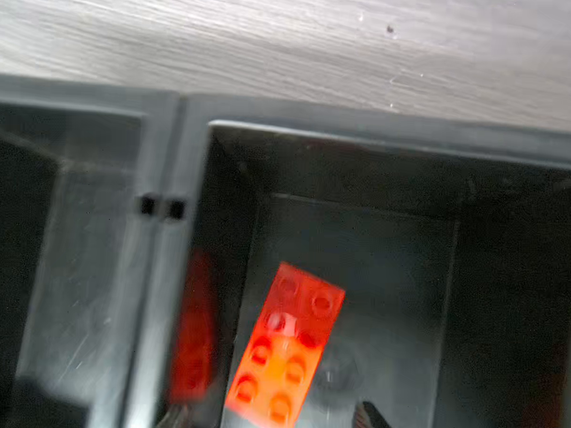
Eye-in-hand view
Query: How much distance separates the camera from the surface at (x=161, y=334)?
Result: 3.4 inches.
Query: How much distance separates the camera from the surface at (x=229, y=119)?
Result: 3.7 inches.
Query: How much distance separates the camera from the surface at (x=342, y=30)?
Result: 7.1 inches.
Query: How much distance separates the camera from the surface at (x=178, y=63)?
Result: 7.5 inches.
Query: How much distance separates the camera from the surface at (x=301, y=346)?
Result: 5.3 inches.
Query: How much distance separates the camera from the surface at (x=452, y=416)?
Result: 5.1 inches.
